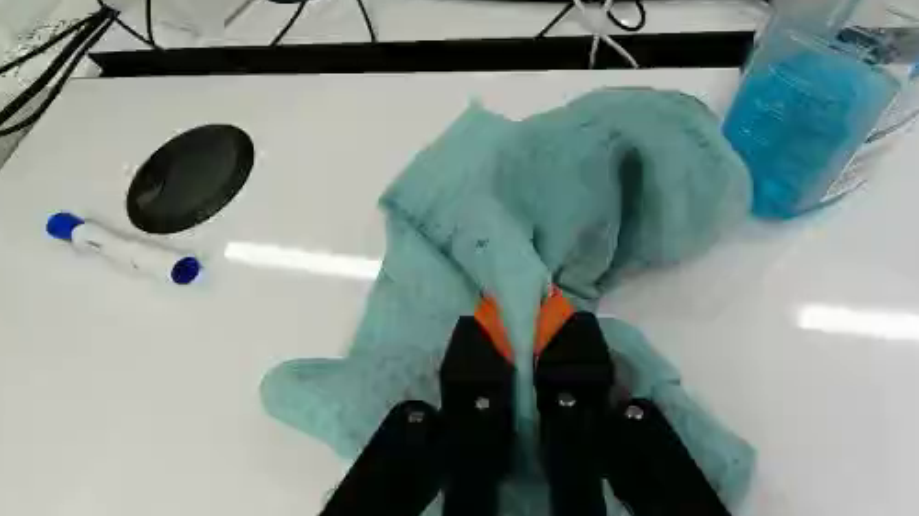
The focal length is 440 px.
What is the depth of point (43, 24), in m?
0.463
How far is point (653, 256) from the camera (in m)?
0.193
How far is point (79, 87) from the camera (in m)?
0.352
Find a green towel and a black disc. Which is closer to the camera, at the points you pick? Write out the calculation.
Green towel: at (611, 186), depth ~ 17.0 cm
Black disc: at (195, 173), depth ~ 28.3 cm
Compare the depths: 17.0 < 28.3
Answer: green towel
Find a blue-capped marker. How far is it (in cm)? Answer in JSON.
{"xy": [155, 259], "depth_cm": 24.5}
